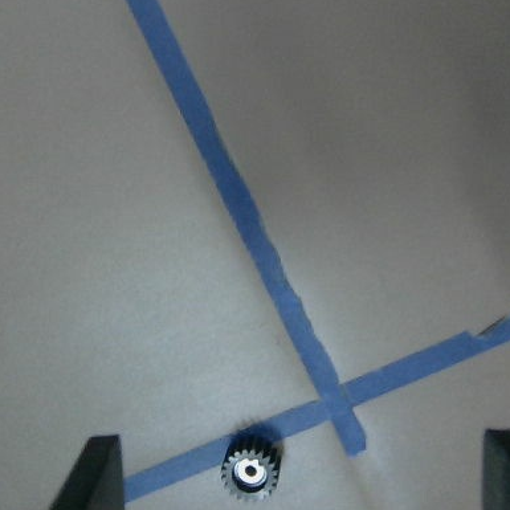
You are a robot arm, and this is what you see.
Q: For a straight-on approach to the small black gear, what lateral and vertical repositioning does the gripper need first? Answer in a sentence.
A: You point straight at the small black gear after moving 1 cm to the left and 4 cm down.
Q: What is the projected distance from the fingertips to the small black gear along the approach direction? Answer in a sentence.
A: Measured along the approach axis, the fingertips are short of the small black gear by 7 cm.
